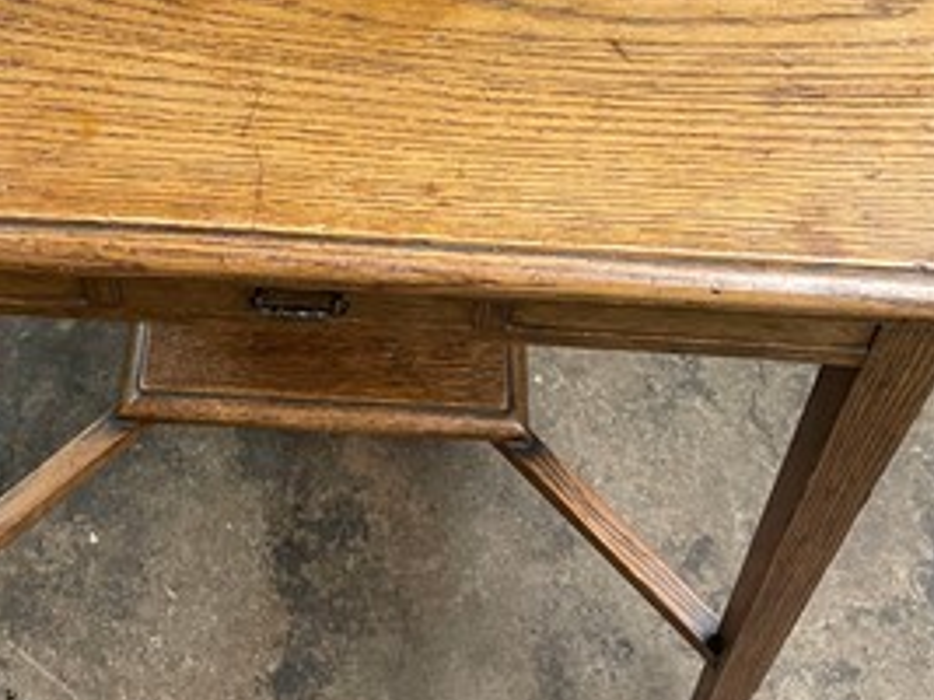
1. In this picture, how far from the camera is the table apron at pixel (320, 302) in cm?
104.8cm
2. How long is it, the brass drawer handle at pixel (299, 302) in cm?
3.8cm
